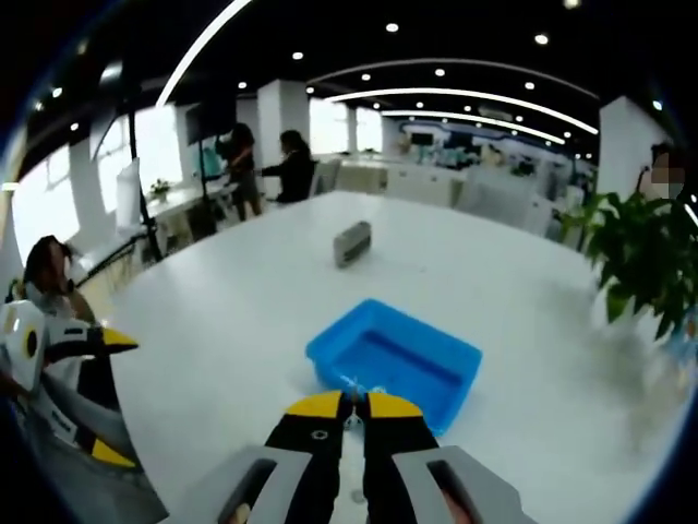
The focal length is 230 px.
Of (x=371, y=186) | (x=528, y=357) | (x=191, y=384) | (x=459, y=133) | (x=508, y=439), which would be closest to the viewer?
(x=508, y=439)

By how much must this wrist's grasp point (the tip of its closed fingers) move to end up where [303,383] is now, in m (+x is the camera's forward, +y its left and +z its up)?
(0.132, 0.063, -0.067)

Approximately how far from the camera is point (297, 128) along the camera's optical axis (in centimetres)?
321.7

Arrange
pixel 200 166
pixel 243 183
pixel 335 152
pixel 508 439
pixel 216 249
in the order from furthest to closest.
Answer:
pixel 335 152
pixel 243 183
pixel 200 166
pixel 216 249
pixel 508 439

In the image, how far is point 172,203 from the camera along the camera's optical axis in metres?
1.701

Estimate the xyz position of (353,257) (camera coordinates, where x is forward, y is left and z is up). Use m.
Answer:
(0.504, -0.004, 0.046)

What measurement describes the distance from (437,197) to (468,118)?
378.5cm

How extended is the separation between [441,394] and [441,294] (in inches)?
8.32

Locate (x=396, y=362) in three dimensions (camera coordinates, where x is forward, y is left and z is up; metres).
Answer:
(0.280, -0.057, -0.109)

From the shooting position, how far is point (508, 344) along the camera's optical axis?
0.292m

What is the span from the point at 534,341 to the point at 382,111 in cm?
635.4

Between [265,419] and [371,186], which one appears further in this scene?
[371,186]

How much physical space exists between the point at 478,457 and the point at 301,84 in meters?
4.456

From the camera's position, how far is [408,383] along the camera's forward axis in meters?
0.253

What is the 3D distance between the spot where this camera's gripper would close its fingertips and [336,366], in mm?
162

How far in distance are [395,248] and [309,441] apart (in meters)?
0.539

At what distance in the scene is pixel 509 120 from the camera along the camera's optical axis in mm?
3071

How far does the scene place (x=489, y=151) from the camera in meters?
3.778

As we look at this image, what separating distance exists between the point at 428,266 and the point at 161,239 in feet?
6.827

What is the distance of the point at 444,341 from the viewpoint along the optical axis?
0.252 m

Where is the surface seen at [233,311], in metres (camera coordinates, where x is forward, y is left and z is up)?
(0.369, 0.209, -0.059)

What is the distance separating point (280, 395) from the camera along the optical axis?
24.1 cm

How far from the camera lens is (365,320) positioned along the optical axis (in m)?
0.315

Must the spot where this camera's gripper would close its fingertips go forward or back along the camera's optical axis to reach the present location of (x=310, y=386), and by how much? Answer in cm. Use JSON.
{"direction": "forward", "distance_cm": 12.8}

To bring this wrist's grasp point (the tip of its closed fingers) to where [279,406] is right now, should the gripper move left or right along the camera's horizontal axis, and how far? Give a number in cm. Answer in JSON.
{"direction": "left", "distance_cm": 8.7}

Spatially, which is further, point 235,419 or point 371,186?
point 371,186

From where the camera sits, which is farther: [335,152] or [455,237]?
[335,152]
